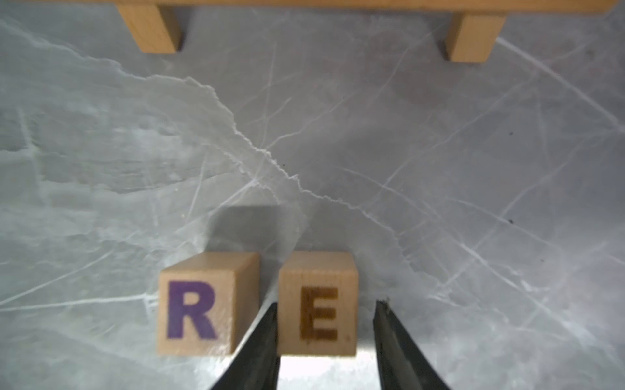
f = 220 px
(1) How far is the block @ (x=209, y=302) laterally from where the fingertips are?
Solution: Maybe 0.042 meters left.
